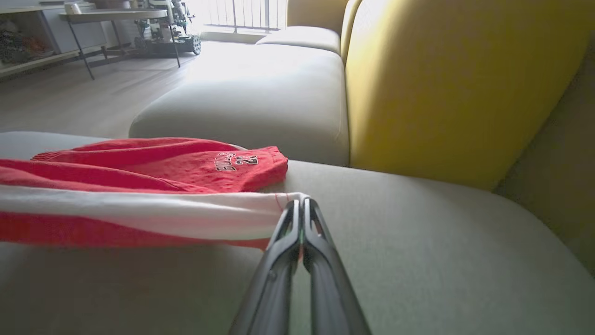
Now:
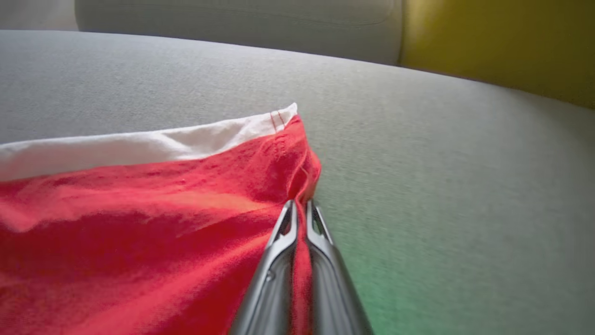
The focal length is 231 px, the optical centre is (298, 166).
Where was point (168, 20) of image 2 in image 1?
[208, 124]
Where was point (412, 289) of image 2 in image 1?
[351, 277]
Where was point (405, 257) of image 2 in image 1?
[348, 258]
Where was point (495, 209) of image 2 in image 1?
[417, 235]
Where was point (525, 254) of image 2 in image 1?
[438, 264]
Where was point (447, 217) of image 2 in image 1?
[381, 238]
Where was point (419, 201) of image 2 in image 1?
[362, 228]
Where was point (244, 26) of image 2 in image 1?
[258, 129]
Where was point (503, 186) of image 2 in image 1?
[425, 222]
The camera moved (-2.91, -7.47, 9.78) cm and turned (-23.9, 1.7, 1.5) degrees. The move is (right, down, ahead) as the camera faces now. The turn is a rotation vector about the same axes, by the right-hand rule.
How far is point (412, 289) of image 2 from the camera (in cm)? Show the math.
In image 1: (351, 277)
Lens distortion: small
Without the rotation = (351, 277) rotated by (23.9, -1.7, -1.5) degrees = (340, 172)
Disparity in y = 172 - 289 = -117 px
Pixels from centre = 172 - 166 = 6 px
Depth = (focal length * move down - pixels from centre * move ahead) / disparity = (231 * (-7.47) - 6 * 9.78) / (-117) = (-1725.57 - 58.68) / (-117) = -1784.25 / (-117) = 15.2 cm
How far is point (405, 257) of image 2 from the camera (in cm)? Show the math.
In image 1: (348, 258)
Lens distortion: small
Without the rotation = (348, 258) rotated by (23.9, -1.7, -1.5) degrees = (339, 156)
Disparity in y = 156 - 257 = -101 px
Pixels from centre = 156 - 166 = -10 px
Depth = (focal length * move down - pixels from centre * move ahead) / disparity = (231 * (-7.47) - (-10) * 9.78) / (-101) = (-1725.57 - (-97.8)) / (-101) = -1627.77 / (-101) = 16.1 cm
